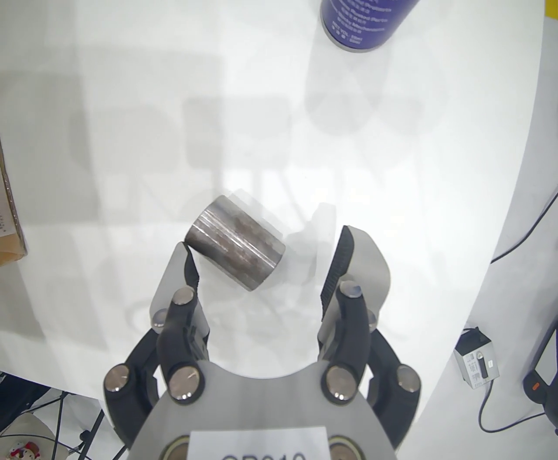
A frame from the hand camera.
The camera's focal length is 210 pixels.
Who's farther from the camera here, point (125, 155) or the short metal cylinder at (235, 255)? Point (125, 155)
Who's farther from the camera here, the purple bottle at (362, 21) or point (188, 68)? Point (188, 68)
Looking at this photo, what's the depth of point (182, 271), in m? 0.098 meters
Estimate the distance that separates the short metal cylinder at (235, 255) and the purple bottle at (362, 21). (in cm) 12.7 centimeters
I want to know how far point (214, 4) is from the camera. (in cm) 11.1 centimeters
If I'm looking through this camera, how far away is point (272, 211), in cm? 14.2 centimeters
